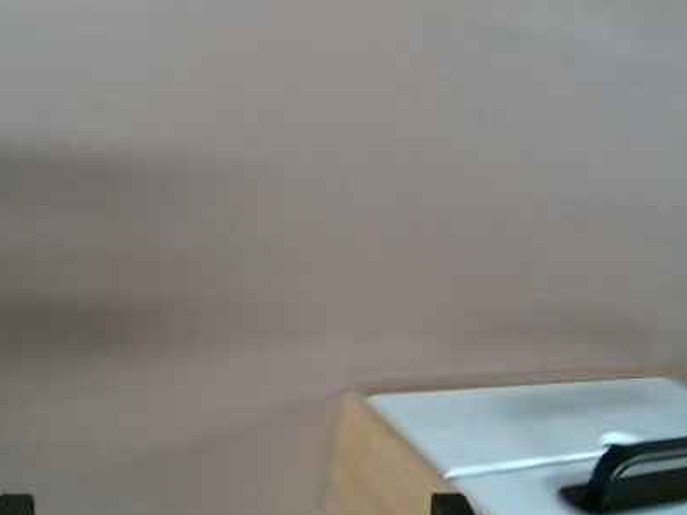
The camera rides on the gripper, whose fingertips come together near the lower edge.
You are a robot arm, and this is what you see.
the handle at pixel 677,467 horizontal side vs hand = right
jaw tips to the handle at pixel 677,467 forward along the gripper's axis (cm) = 23
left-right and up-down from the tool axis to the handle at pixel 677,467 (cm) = right: 25 / down: 9
